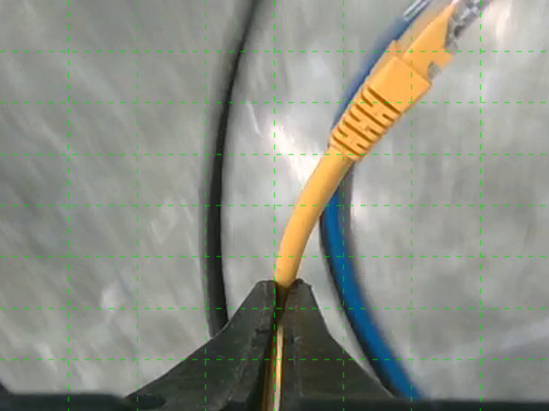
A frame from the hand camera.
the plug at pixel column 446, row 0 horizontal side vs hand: right
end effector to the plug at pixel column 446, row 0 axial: 2.0 centimeters
